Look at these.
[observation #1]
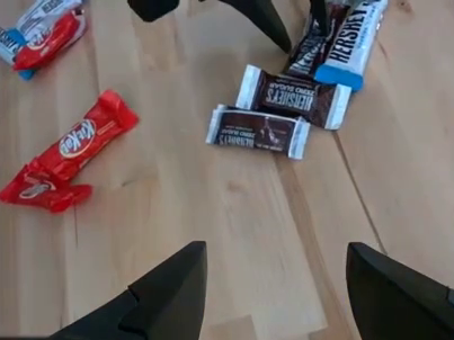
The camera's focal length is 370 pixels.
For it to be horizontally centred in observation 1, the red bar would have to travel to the right.
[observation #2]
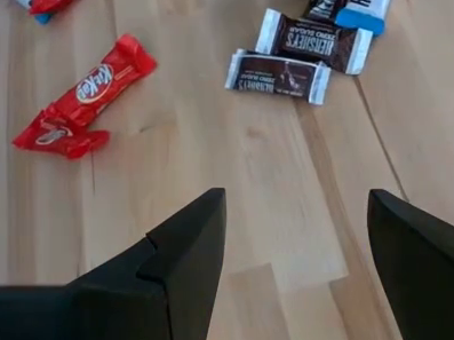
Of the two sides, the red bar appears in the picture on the left.
